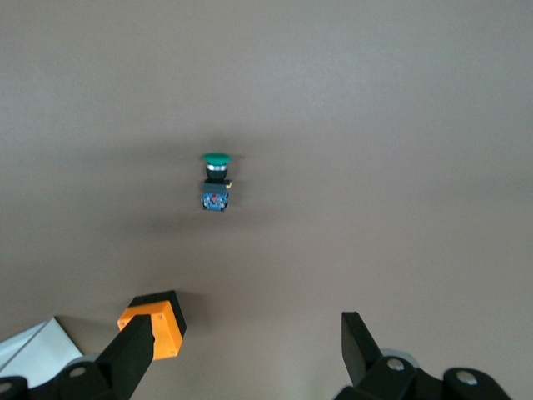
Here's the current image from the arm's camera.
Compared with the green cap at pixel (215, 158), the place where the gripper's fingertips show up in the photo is lower.
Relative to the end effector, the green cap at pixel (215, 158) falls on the left.
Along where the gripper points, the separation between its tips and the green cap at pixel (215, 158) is 29 centimeters.
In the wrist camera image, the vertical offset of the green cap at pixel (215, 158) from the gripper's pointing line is 9 centimeters up.
